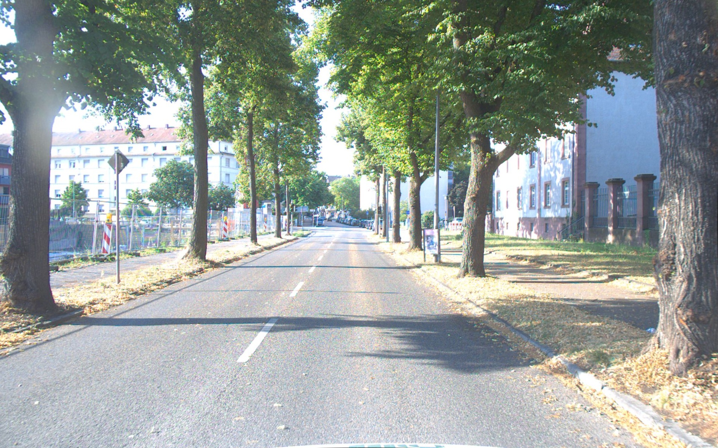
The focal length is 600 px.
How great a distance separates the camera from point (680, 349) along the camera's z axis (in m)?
5.24

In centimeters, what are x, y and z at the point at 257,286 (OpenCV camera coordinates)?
(-276, 160, 1541)

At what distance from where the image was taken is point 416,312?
10597 mm

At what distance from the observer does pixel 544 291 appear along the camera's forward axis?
13.3 meters

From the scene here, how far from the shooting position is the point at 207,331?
8713 mm

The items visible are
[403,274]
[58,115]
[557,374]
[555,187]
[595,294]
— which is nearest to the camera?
[557,374]

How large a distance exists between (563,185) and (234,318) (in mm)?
37537

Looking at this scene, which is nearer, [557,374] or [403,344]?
[557,374]

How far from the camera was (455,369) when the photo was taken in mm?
6508

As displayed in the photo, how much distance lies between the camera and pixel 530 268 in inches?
779

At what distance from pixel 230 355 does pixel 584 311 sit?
6141mm

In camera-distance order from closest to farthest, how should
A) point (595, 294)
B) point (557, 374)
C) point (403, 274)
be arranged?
point (557, 374) → point (595, 294) → point (403, 274)

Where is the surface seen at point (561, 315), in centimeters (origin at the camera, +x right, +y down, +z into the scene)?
(310, 142, 950)

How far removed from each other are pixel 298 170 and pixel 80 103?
3946 cm

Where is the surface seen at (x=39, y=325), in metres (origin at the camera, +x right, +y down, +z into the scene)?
(-4.98, 1.54, 9.24)

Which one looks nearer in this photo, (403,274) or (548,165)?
(403,274)

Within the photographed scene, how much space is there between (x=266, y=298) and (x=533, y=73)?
7737mm

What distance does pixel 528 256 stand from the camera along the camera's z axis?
23.9 m

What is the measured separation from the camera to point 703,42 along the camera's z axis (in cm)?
535

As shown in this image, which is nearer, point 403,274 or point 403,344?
point 403,344

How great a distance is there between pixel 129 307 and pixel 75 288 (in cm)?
340

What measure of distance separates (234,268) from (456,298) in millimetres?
11210

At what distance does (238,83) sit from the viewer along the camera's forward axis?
78.8 ft
